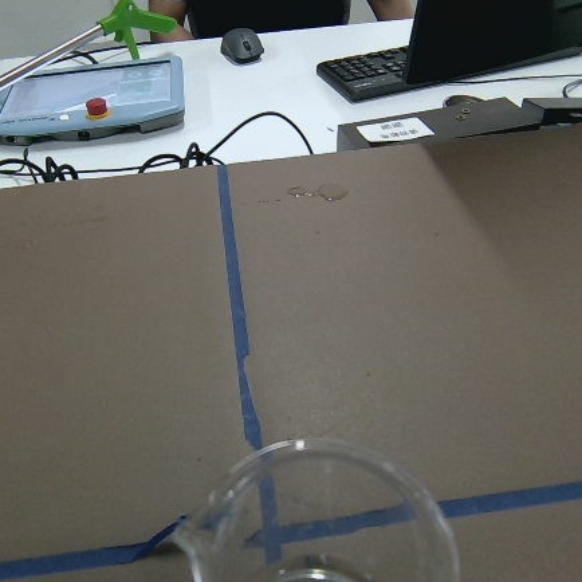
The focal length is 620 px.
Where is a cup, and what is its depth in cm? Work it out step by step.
Pixel: (315, 527)
Endpoints: (177, 527), (448, 527)
Apparent size = 448 - 177 = 271 px
Real size ≈ 14.0 cm
Distance = focal length * real size / apparent size = 620 * 14.0 / 271 = 32.0 cm
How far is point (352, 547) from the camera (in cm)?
28.5
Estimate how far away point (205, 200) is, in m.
0.582
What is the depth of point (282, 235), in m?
0.533
